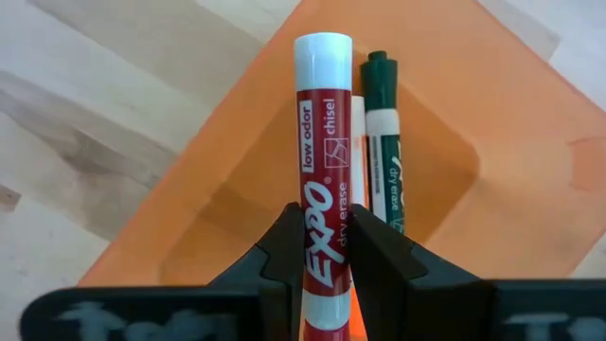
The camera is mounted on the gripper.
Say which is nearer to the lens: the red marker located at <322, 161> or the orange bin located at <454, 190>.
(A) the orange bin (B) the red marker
B

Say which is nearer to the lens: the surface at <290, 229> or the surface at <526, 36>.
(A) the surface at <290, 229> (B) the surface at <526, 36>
A

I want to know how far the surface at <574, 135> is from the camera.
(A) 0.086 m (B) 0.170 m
B

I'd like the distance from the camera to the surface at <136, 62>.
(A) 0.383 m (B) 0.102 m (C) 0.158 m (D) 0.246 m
C

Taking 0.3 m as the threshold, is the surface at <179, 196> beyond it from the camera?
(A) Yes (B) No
B

